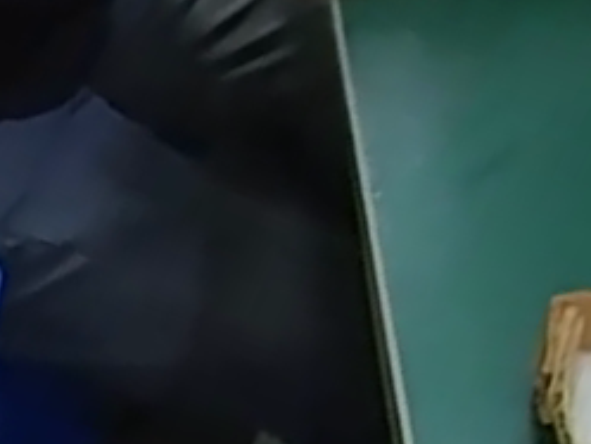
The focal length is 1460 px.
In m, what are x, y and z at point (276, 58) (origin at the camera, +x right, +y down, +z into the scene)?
(-0.013, -0.115, 1.025)

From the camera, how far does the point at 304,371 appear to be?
78.3 cm

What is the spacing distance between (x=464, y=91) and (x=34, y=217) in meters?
0.302

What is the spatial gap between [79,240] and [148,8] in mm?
322

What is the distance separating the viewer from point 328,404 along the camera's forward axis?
796 mm

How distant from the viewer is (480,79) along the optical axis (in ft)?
1.844

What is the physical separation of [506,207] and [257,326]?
8.67 inches

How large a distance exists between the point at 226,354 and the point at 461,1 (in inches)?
12.32

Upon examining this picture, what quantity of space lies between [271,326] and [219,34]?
1.069 ft

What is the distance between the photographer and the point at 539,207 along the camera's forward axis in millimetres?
593

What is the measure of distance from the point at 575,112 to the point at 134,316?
31.2cm

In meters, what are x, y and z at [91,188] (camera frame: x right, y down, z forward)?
(-0.110, -0.018, 0.792)

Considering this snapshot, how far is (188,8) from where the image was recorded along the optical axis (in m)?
1.029

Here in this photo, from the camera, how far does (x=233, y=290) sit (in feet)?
2.622

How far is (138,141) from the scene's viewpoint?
85.3 cm

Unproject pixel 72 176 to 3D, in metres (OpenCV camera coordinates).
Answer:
(-0.121, -0.025, 0.792)

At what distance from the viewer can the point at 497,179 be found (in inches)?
23.12

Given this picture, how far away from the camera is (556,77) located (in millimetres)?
559
